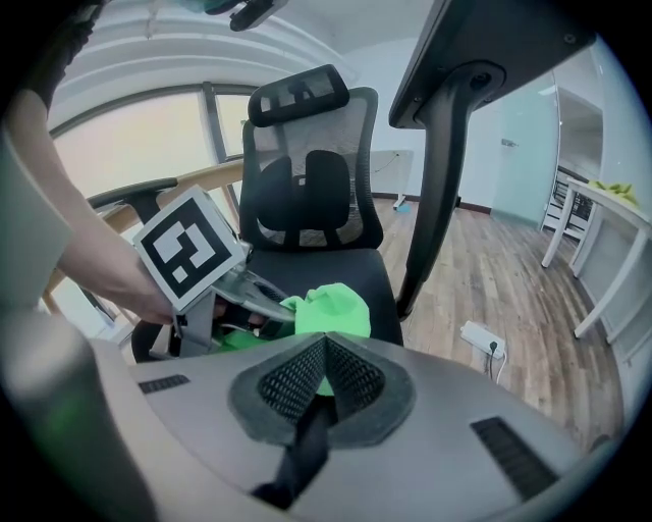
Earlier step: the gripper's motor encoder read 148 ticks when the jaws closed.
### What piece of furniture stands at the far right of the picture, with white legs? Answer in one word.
Table

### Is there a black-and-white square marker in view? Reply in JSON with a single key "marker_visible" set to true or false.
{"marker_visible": true}

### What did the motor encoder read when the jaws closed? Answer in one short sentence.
The motor encoder read 148 ticks.

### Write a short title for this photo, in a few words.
Gripper view inside a bright room

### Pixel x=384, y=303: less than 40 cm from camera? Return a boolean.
True

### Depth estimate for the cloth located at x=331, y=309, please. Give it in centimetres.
18.0 cm.

